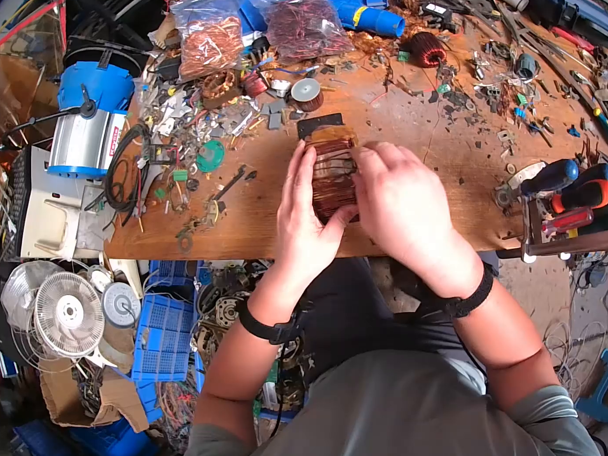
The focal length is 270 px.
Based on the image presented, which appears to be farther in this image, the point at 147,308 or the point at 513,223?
the point at 147,308

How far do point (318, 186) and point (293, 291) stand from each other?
0.128m

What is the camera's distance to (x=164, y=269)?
3.462 feet

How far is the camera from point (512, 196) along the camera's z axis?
0.346 metres

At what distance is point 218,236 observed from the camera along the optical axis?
49.1 centimetres

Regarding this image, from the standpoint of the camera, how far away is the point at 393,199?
216 millimetres

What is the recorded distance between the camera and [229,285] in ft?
2.664

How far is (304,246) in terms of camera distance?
0.993 ft

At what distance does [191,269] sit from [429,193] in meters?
1.213

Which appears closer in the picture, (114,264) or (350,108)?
(350,108)

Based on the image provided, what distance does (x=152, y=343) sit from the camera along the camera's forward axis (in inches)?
37.51

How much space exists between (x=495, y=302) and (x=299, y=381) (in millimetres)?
649

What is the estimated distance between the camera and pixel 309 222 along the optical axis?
0.298 metres

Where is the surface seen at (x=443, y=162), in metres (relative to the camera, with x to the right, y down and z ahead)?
(0.226, -0.110, 0.391)

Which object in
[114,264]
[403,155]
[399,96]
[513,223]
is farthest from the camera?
[114,264]

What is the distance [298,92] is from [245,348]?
41.6 cm

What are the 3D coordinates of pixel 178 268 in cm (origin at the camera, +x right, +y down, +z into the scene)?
(-59.6, 18.3, 116.3)

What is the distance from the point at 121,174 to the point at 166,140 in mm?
192

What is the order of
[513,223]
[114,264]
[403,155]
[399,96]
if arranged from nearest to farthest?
[403,155] → [513,223] → [399,96] → [114,264]

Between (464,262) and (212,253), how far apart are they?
43.2cm

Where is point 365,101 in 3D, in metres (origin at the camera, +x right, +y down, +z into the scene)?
(0.105, -0.232, 0.442)

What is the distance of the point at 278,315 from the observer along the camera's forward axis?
324 millimetres

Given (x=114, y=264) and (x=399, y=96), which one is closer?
(x=399, y=96)
